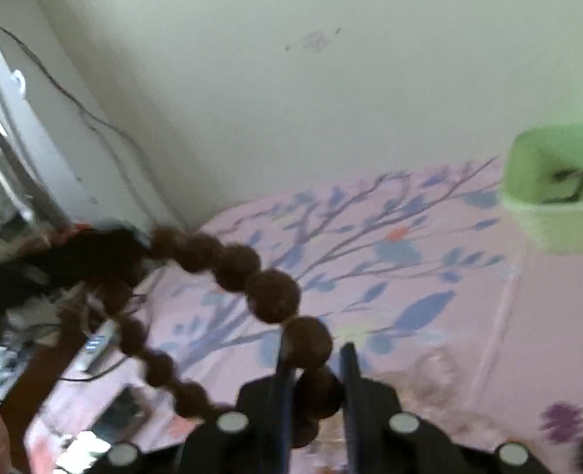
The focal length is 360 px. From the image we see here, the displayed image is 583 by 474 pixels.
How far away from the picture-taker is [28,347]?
25.78 inches

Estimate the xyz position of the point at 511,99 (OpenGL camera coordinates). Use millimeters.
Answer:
(233, 155, -315)

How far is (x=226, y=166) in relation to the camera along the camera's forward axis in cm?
65.4

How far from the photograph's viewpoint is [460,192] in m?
0.376

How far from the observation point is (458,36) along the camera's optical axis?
305mm

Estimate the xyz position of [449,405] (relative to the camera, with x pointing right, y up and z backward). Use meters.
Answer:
(0.095, -0.101, -0.184)

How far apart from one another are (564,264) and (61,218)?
1.196 meters

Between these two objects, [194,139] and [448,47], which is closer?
[448,47]

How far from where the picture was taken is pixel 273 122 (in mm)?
529

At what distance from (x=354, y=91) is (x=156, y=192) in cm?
58.2

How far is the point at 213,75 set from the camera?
522 mm

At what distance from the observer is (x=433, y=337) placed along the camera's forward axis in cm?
23.5

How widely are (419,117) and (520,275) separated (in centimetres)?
24.3

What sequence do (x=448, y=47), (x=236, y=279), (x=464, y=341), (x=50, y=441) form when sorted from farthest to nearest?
(x=50, y=441), (x=448, y=47), (x=464, y=341), (x=236, y=279)

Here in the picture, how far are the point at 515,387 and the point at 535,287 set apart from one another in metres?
0.086

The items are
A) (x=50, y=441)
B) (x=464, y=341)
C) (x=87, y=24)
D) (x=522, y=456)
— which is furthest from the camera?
(x=87, y=24)

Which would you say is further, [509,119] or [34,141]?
[34,141]

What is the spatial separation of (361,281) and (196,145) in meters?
0.462

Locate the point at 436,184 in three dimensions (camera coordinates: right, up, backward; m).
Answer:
(0.179, 0.068, -0.416)

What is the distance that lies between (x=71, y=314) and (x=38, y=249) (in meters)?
0.762

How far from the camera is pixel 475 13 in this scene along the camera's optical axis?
0.276 metres

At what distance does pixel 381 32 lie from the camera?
1.151 feet

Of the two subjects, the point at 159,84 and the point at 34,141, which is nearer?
the point at 159,84
